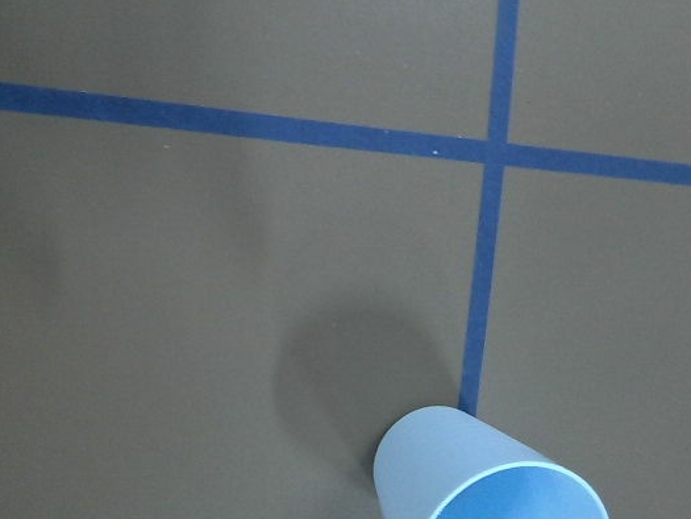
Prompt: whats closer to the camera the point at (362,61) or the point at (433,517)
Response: That would be the point at (433,517).

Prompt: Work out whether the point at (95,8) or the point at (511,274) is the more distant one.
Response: The farther one is the point at (511,274).

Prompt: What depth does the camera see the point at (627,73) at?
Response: Maybe 11.1 inches.

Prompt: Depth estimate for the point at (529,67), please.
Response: Depth: 10.7 inches.

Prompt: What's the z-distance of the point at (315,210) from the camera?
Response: Estimated at 10.2 inches.

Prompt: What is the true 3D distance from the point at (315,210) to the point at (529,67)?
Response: approx 4.5 inches

